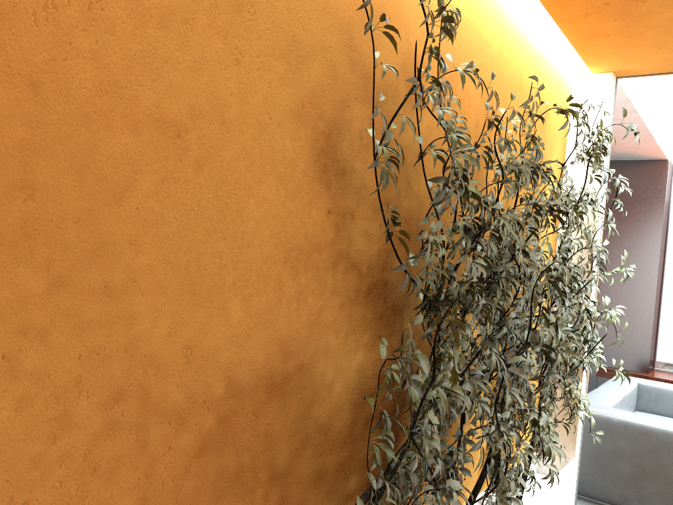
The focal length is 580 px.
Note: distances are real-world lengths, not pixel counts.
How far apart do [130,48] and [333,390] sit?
123 centimetres

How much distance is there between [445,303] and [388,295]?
22cm

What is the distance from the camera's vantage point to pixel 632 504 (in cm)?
407

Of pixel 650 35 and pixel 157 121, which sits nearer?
pixel 157 121

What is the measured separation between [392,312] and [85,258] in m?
1.30

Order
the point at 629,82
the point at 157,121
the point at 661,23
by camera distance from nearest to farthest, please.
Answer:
the point at 157,121, the point at 661,23, the point at 629,82

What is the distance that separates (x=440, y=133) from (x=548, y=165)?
5.15ft

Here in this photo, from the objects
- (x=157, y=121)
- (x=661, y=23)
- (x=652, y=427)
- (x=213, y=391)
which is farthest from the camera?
(x=652, y=427)

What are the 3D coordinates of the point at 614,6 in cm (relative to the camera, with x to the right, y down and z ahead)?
(140, -124, 294)

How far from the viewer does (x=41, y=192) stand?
1.11m

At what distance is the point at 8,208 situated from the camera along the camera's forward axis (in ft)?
3.48

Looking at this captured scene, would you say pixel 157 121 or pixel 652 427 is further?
pixel 652 427

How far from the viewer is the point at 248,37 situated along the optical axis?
1.51 metres

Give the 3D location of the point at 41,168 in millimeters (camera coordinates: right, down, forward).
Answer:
(-559, -160, 1103)

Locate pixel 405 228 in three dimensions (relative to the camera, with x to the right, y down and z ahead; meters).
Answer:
(0.27, -0.09, 2.27)

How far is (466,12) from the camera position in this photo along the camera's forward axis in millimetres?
2561

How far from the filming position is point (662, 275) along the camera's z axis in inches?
269

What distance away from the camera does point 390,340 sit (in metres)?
2.24

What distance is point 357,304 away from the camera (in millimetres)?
2036

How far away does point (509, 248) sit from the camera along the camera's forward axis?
2.38 metres

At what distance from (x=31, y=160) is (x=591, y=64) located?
3.63 m

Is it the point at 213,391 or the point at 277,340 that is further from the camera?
the point at 277,340

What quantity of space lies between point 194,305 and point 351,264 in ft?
2.24
